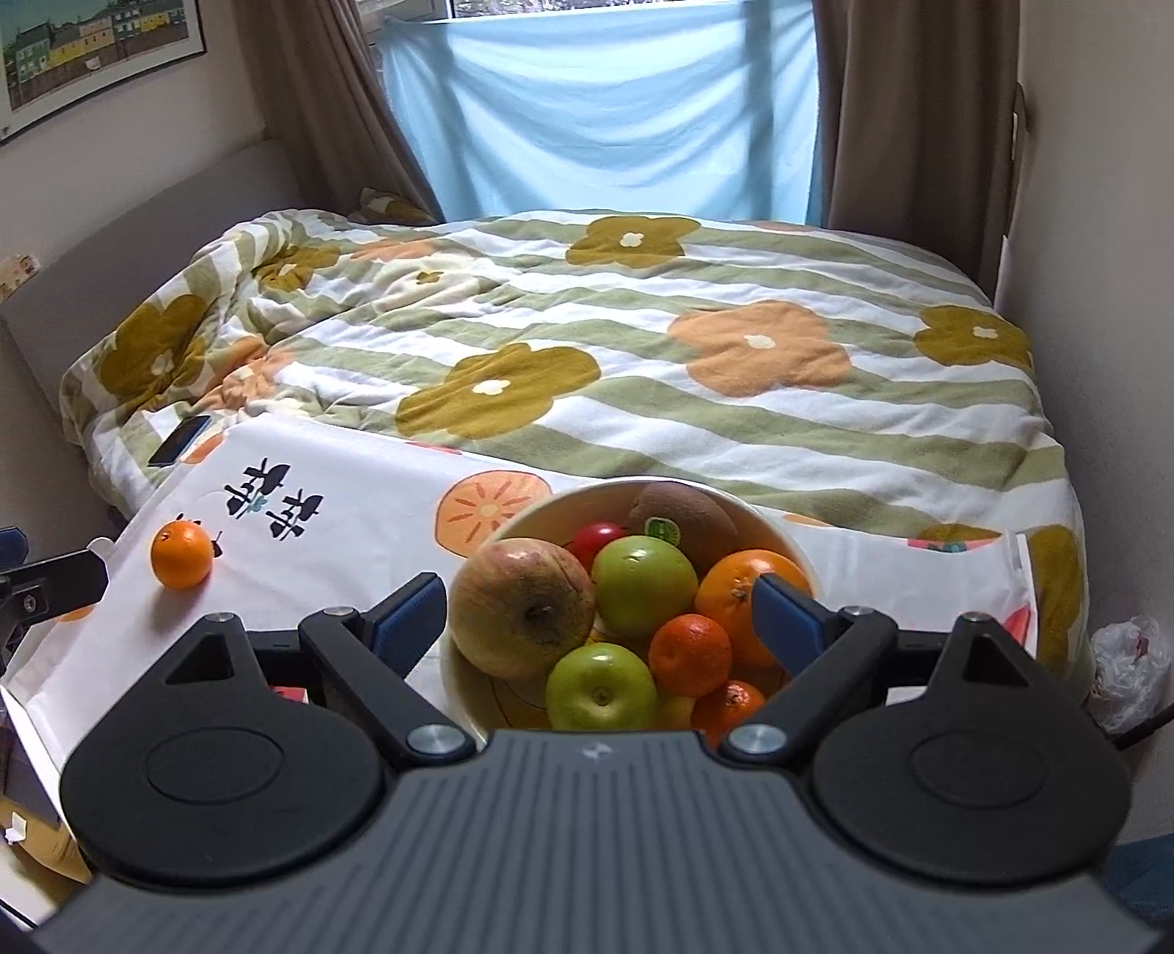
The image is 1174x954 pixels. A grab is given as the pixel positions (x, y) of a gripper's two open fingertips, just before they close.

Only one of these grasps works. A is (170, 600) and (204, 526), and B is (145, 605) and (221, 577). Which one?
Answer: A

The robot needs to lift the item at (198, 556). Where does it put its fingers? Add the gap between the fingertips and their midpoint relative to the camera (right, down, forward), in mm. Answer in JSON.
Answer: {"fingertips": [[156, 596], [218, 529]], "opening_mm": 80, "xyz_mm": [-326, 90, 343]}

